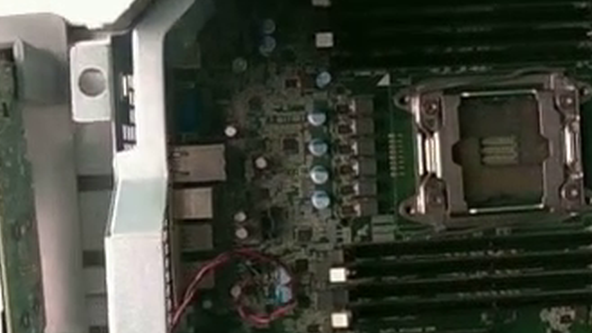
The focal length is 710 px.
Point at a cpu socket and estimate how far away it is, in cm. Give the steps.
Pixel: (497, 141)
Opposite edges: (416, 155), (580, 145)
Span in pixels = sqrt((580 - 416)^2 + (155 - 145)^2) = 164 px
Real span: about 8.3 cm
Depth = focal length * real span / span in pixels = 710 * 8.3 / 164 = 35.9 cm
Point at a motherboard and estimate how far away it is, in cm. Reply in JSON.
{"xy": [436, 173], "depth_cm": 35.3}
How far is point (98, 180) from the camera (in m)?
0.375
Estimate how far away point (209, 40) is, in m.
0.358
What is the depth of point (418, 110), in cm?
35.6
